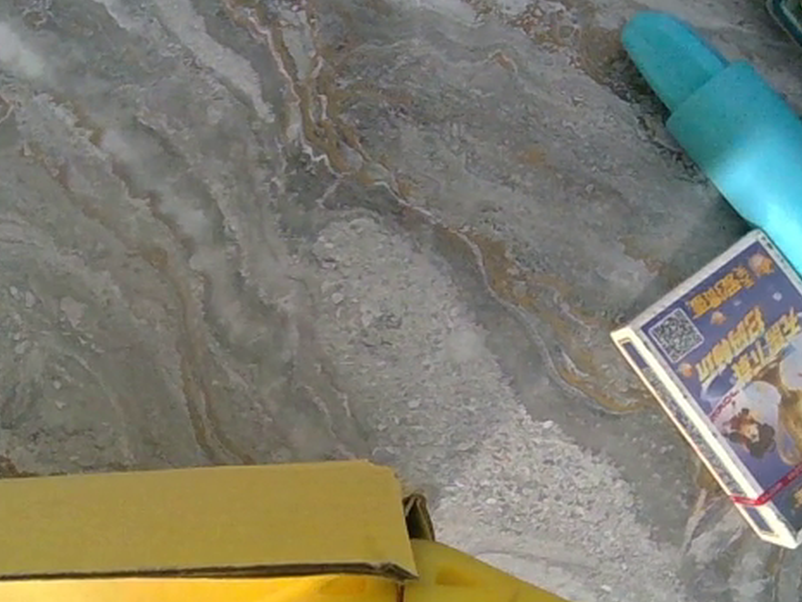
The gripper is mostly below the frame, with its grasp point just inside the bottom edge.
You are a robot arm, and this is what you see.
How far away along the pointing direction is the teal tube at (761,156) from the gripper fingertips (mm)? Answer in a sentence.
Projected onto the approach axis, the distance from the fingertips to the teal tube at (761,156) comes to 153 mm.
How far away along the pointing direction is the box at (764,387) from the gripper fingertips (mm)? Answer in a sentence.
Projected onto the approach axis, the distance from the fingertips to the box at (764,387) comes to 121 mm.
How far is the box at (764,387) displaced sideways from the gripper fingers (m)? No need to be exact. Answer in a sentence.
To line the gripper up with the box at (764,387), it needs to move 0.12 m to the right.
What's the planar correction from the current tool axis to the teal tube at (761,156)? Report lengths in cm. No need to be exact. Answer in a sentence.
The alignment correction needed for the teal tube at (761,156) in the end effector's frame is 12 cm to the right and 3 cm up.
